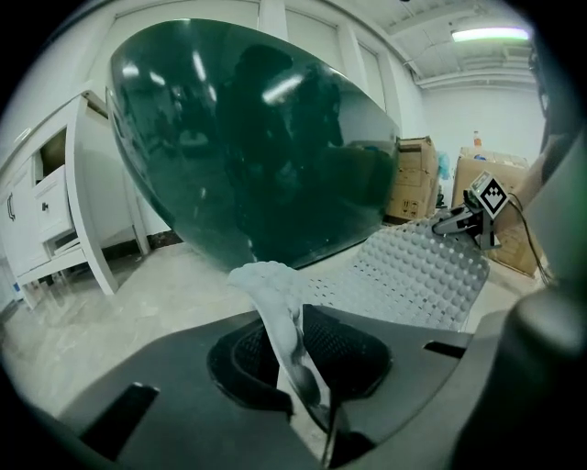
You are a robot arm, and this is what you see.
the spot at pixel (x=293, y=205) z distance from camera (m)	0.317
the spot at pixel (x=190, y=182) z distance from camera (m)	0.208
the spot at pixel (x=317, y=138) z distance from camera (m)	0.264
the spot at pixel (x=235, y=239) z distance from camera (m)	0.300
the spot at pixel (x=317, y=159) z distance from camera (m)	0.290
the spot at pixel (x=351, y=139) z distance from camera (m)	0.315
